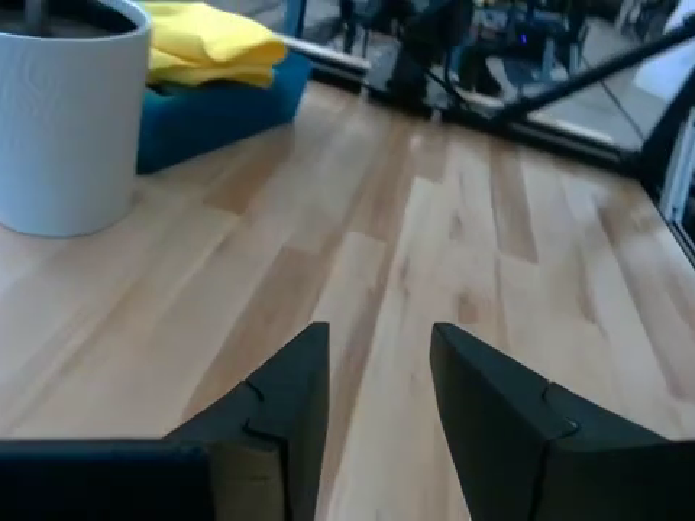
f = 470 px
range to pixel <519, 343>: 35 centimetres
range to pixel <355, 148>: 56 centimetres
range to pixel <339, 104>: 67 centimetres
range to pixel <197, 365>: 27 centimetres
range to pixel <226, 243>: 36 centimetres
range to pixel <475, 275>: 41 centimetres
